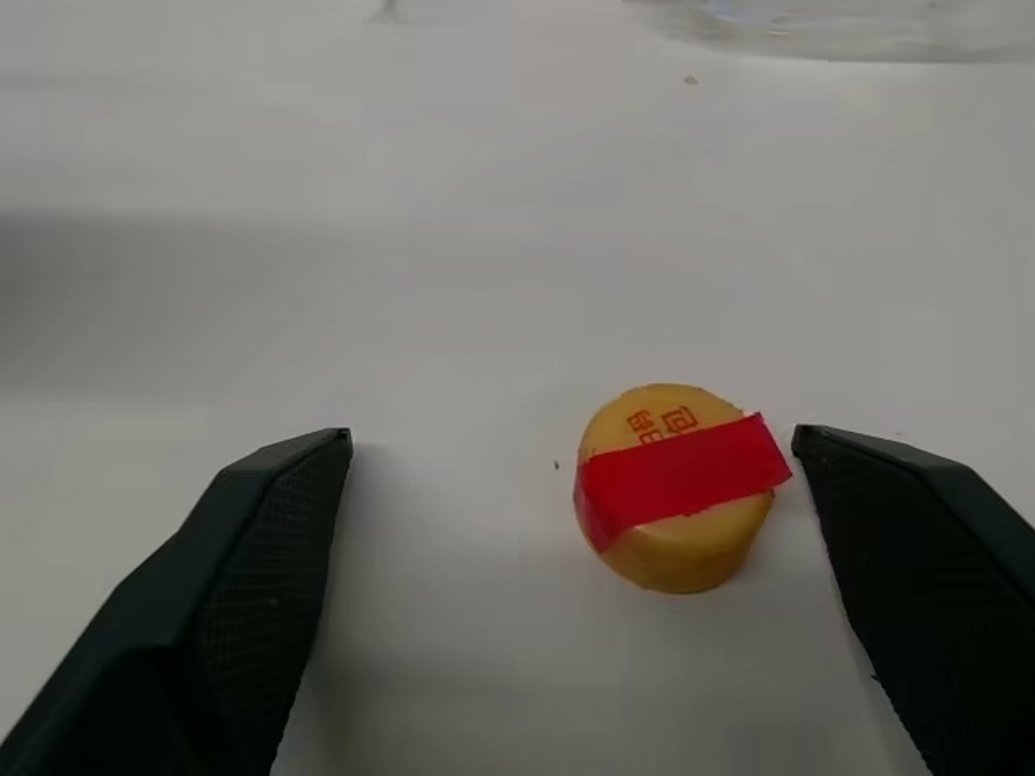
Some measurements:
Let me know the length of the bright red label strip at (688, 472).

3.0cm

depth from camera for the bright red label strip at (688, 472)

9.0cm

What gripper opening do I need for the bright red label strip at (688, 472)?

1.1cm

